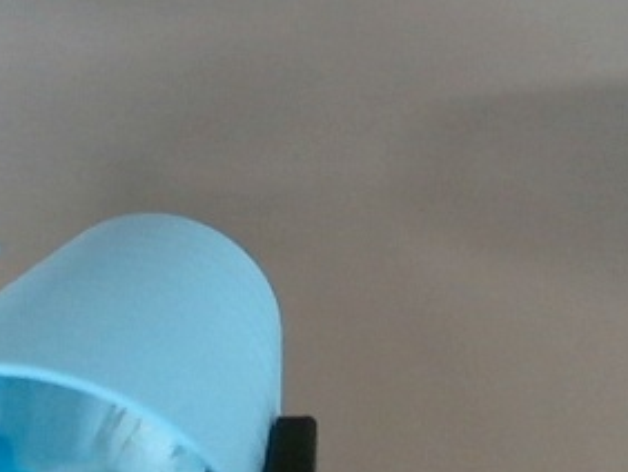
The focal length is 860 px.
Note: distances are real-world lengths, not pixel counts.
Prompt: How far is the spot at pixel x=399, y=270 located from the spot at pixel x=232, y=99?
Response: Somewhere around 8.9 cm.

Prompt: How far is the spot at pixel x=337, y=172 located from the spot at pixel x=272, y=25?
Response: Somewhere around 5.8 cm.

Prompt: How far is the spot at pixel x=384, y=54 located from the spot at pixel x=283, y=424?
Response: Somewhere around 16.4 cm.

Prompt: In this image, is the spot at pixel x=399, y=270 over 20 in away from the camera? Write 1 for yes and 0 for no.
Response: 0

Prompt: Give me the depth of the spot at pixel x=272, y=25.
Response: I'd say 29.3 cm.

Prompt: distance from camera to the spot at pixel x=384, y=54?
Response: The camera is 29.0 cm from the spot at pixel x=384, y=54.

